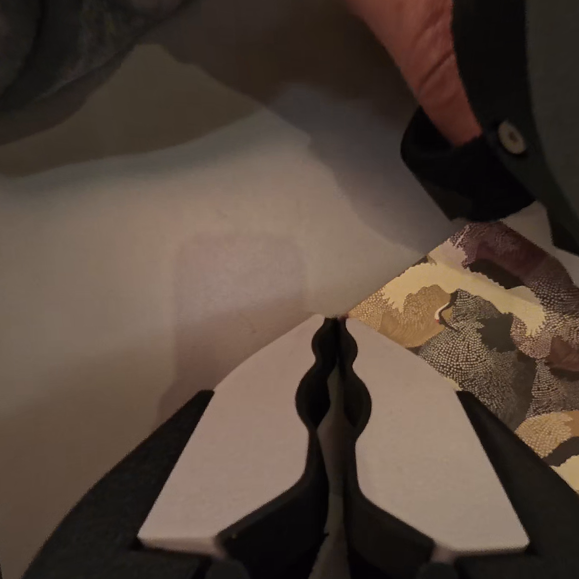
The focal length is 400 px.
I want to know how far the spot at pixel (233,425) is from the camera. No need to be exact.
8cm.
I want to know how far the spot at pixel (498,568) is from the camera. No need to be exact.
5cm.
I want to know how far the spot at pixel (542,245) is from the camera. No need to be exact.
11cm.
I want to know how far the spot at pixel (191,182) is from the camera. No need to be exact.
17cm.
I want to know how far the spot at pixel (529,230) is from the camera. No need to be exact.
11cm.
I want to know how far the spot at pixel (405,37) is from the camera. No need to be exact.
9cm.
